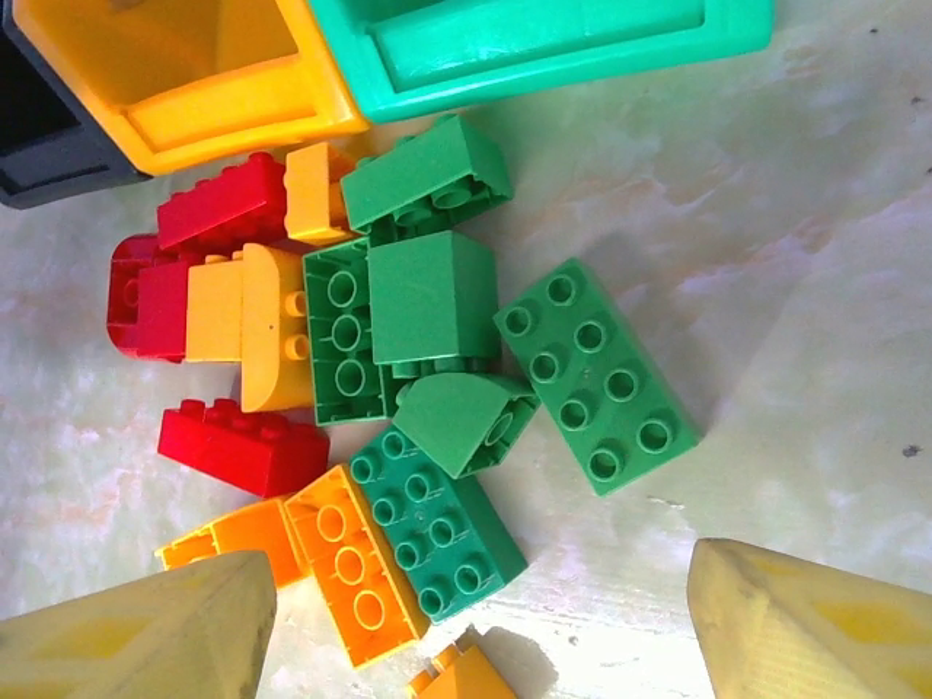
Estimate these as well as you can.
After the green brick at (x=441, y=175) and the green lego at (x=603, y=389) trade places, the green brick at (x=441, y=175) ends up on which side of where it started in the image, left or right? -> right
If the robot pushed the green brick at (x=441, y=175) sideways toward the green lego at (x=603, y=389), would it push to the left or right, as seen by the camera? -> right
